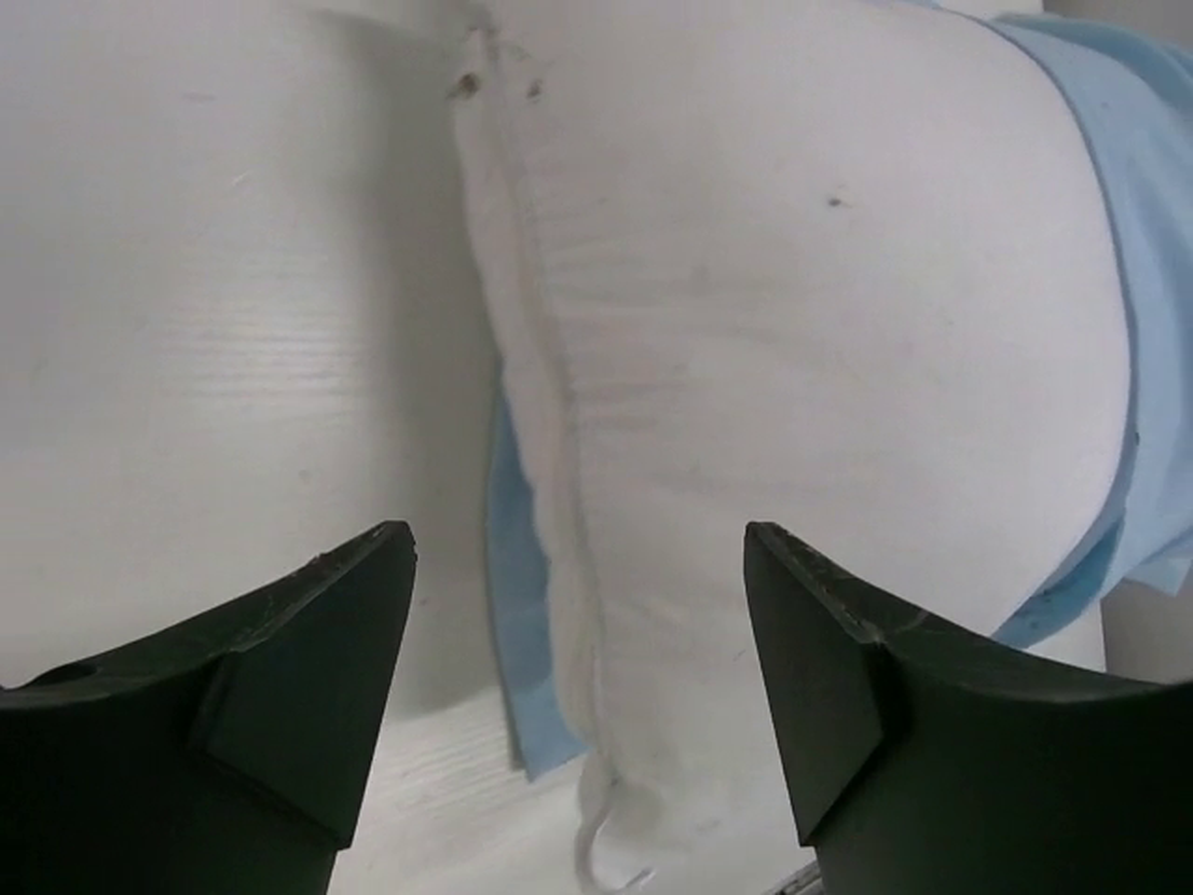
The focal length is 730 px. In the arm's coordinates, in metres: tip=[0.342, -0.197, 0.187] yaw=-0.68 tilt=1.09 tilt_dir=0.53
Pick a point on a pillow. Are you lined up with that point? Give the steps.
Pillow: at (804, 334)
Going straight down, the gripper lands at: (349, 530)
Gap right in the picture ≈ 0.105 m
Gap up in the picture ≈ 0.063 m
Picture right, in the arm's axes = (cos(yaw), sin(yaw)) = (cos(-0.68), sin(-0.68)) = (0.778, -0.629)
Picture up, in the arm's axes = (-sin(yaw), cos(yaw)) = (0.629, 0.778)
Move = gap right × picture right + gap up × picture up = 0.105 × (0.778, -0.629) + 0.063 × (0.629, 0.778) = (0.121, -0.017) m
New position = tip + move = (0.342, -0.197) + (0.121, -0.017) = (0.463, -0.214) m
Distance to move = √(0.121² + (-0.017)²) = 0.122 m
Lined up (within 0.02 m)? 0.122 ≥ 0.02, so no
